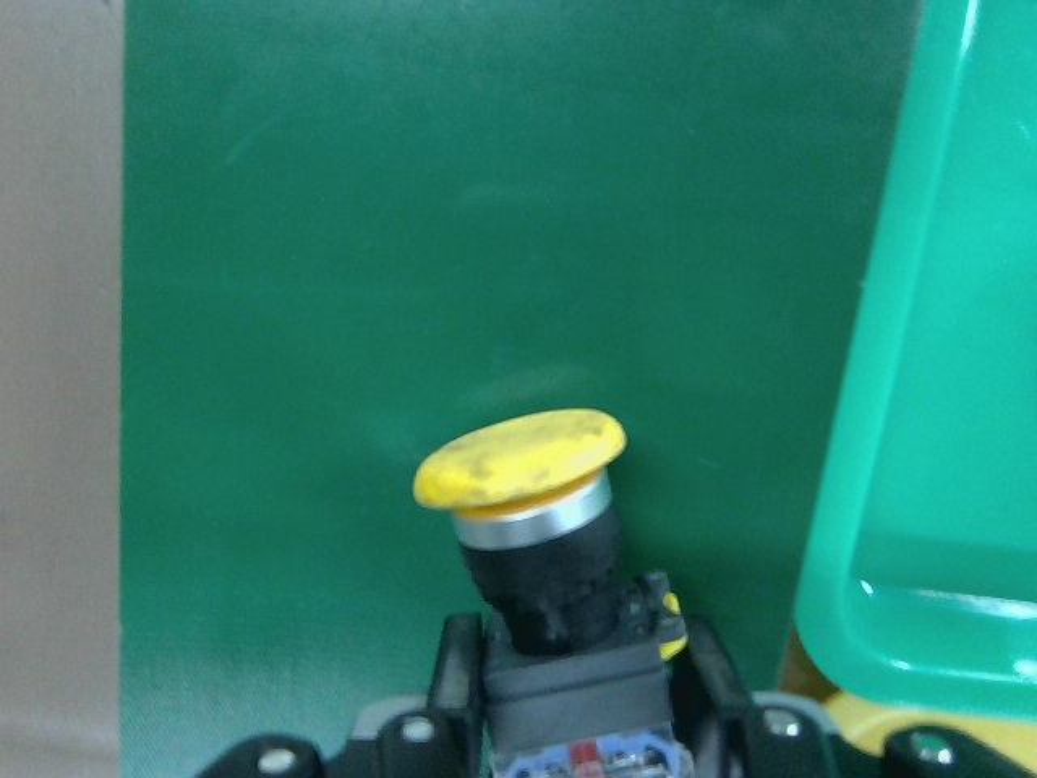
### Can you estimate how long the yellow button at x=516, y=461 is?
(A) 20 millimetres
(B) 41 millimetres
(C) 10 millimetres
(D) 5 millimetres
(B)

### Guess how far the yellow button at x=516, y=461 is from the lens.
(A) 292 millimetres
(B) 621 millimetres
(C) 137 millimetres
(C)

